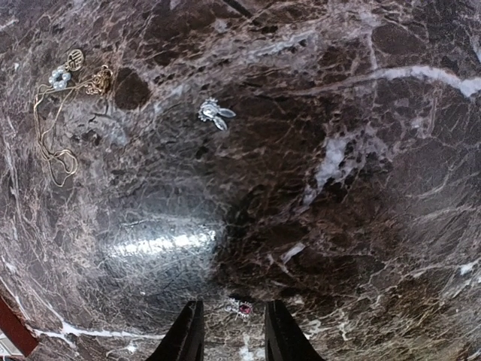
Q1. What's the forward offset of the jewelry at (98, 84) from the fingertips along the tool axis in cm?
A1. 3.2

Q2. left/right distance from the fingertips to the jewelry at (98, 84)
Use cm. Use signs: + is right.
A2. -5.4

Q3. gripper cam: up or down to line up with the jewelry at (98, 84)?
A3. up

